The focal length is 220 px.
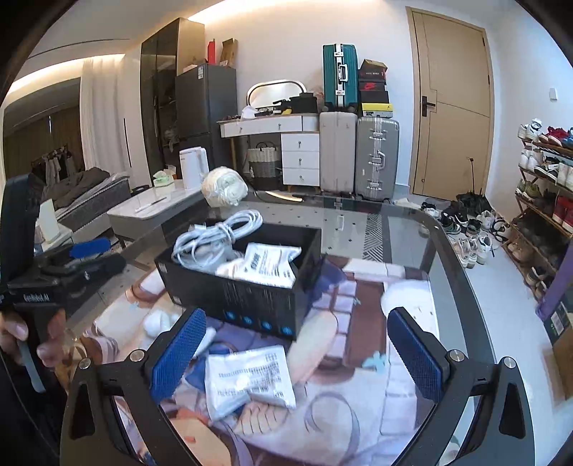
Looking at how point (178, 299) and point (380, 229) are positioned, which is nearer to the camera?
point (178, 299)

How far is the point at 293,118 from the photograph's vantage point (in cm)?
163.9

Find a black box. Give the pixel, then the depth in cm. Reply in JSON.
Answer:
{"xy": [250, 297], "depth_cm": 19.6}

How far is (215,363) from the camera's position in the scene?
0.185m

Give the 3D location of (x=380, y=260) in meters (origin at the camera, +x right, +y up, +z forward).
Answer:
(0.135, -0.021, 0.341)

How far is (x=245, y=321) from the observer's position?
22.1 centimetres

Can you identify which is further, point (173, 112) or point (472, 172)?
point (173, 112)

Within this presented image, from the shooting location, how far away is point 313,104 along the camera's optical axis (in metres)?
1.589

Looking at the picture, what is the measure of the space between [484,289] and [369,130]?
4.517 ft

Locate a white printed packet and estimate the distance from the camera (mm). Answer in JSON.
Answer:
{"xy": [266, 265], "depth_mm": 256}

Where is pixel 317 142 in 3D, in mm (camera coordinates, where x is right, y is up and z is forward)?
(166, 892, 1701)

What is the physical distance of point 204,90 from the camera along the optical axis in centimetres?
163.2

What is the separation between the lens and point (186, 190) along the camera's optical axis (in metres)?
1.103

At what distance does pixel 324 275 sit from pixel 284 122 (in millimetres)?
1770

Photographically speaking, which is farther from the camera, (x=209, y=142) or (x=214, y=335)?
(x=209, y=142)

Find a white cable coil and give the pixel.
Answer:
(214,236)

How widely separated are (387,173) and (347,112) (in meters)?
0.593

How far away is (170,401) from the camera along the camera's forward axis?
14.5 centimetres

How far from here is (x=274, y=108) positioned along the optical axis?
1.747 m

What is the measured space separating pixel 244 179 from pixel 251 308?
2.381 m
